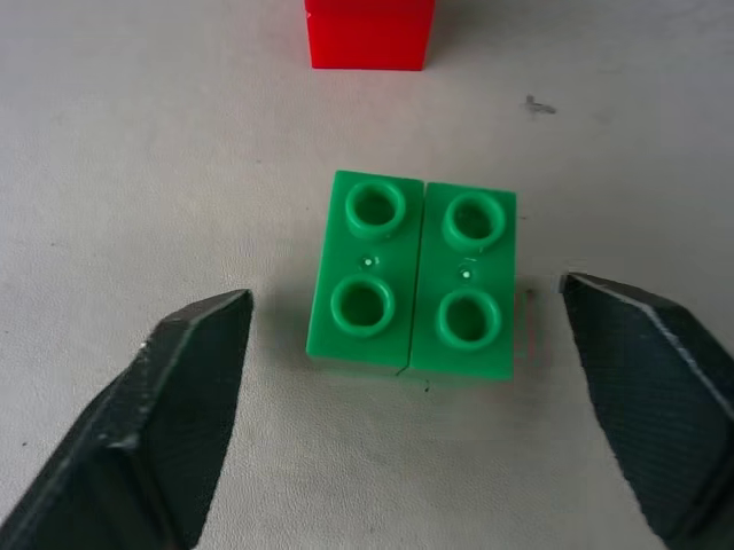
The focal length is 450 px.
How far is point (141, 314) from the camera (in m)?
0.105
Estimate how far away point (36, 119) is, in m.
0.119
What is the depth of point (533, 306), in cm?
10.1
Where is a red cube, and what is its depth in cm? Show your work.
Position in the image: (352, 33)
Endpoints: (309, 35), (428, 35)
Size in the image = 428 - 309 = 119 px
Actual size ≈ 3.0 cm
Depth = focal length * actual size / size in the image = 450 * 3.0 / 119 = 11.3 cm
